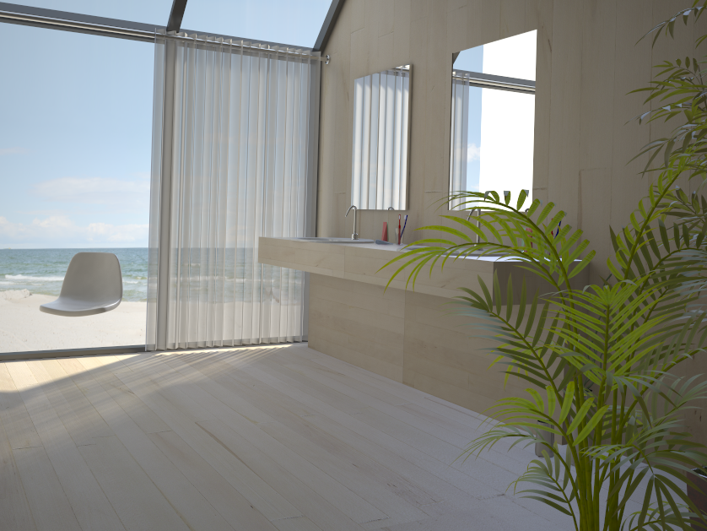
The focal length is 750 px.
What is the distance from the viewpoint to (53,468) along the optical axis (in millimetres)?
2725

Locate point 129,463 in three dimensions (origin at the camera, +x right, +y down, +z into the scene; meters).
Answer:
(-0.83, 0.73, 2.81)

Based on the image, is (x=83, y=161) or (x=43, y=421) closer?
(x=43, y=421)

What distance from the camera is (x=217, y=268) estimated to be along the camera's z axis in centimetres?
505

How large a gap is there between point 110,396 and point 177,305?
1.21 meters

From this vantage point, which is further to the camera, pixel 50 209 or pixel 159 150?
pixel 50 209

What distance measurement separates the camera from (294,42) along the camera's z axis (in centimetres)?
1511

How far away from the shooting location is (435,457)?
301 centimetres

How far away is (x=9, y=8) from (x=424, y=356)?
3197 millimetres

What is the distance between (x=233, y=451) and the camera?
2.99m

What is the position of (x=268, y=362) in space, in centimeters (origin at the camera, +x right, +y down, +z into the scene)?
(-53, 61, 473)

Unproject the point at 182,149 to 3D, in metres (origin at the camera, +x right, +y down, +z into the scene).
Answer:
(-1.12, -0.76, 4.84)

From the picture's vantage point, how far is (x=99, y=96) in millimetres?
14204

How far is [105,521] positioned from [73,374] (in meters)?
2.10

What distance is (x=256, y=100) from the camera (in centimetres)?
505

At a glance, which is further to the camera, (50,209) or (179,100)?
(50,209)

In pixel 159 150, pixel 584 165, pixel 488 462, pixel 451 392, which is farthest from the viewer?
pixel 159 150

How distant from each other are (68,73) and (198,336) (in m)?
10.8

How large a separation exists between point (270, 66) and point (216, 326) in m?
1.84

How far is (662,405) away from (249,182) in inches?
122

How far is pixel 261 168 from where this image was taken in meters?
5.12

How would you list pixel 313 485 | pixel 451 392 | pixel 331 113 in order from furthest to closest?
pixel 331 113, pixel 451 392, pixel 313 485

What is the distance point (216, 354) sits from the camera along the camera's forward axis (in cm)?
495
